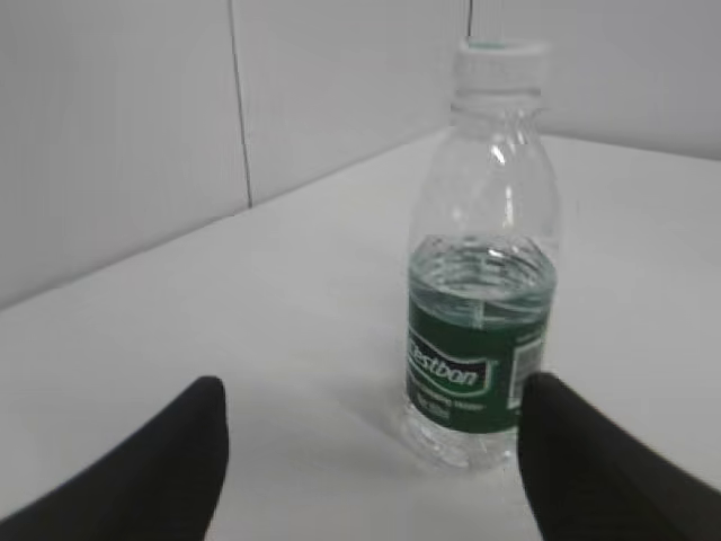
Operator: the bottle less than 200 mm from the end effector fingertips
Answer in JSON.
Robot: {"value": true}
